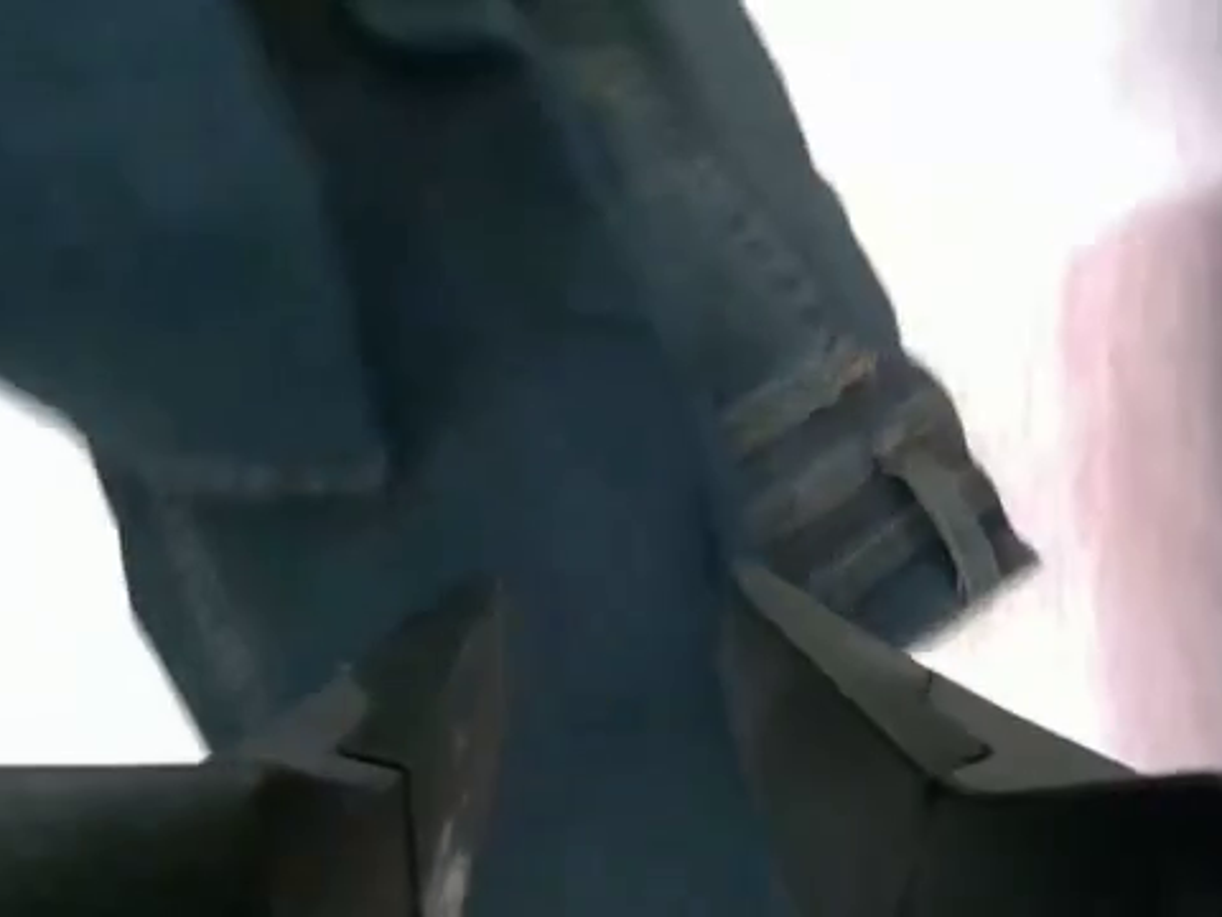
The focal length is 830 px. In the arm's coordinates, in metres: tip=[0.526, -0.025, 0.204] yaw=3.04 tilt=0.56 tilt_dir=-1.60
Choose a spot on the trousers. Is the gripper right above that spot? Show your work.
Trousers: at (551, 383)
Spot straight below the gripper: (585, 617)
Gap right in the image ≈ -0.010 m
Gap up in the image ≈ 0.075 m
Image right, in the arm's axes = (cos(yaw), sin(yaw)) = (cos(3.04), sin(3.04)) = (-0.995, 0.101)
Image up, in the arm's axes = (-sin(yaw), cos(yaw)) = (-0.101, -0.995)
Move = gap right * image right + gap up * image up = -0.010 * (-0.995, 0.101) + 0.075 * (-0.101, -0.995) = (0.002, -0.076) m
Target = tip + move = (0.526, -0.025) + (0.002, -0.076) = (0.528, -0.101) m
Length of the move = sqrt(0.002^2 + (-0.076)^2) = 0.076 m
Lined up (within 0.02 m)? 0.076 >= 0.02, so no
